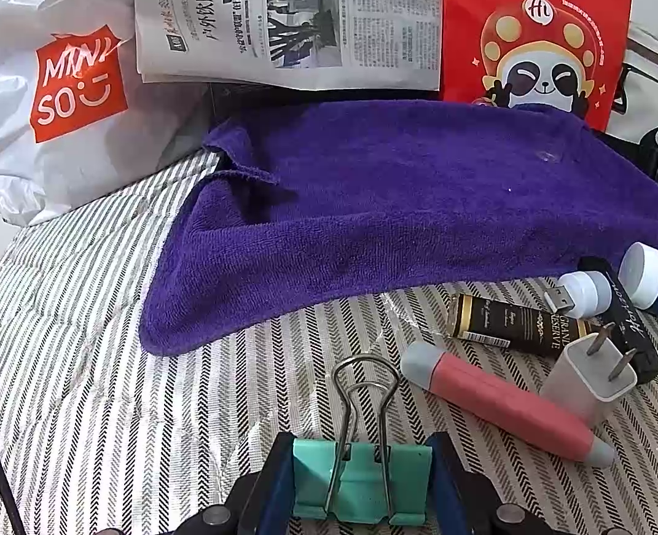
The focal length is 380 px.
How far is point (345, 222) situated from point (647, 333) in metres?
0.15

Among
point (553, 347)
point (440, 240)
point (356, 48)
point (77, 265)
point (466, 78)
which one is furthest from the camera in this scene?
point (466, 78)

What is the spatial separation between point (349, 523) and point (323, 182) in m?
0.21

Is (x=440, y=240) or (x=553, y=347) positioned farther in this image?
(x=440, y=240)

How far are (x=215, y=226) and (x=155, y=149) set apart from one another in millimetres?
194

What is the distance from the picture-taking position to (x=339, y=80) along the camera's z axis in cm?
30.1

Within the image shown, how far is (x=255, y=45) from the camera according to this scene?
0.881ft

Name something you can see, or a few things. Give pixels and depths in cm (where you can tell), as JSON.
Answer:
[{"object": "red panda bag", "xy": [534, 19]}, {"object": "Miniso bag", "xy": [61, 99]}, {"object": "pink-and-grey pen-shaped case", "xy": [504, 406], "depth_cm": 11.1}, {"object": "purple towel", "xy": [399, 210]}, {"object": "teal binder clip", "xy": [359, 483], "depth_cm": 9.1}, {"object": "striped bedspread", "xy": [123, 413], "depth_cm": 13.3}]

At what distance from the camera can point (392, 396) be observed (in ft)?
0.43

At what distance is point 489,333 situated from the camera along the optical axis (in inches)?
5.59

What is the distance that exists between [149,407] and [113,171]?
0.24 m

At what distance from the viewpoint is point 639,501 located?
0.08 m

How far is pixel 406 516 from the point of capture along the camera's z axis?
0.09m

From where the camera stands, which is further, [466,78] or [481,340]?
[466,78]

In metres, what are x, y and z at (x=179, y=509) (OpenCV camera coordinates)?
(-0.053, 0.078, 0.101)

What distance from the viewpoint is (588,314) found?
144 mm

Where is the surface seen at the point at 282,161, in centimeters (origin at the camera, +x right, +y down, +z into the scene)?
(-3.6, -8.4, 28.7)

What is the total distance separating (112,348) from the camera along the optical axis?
16.1 centimetres
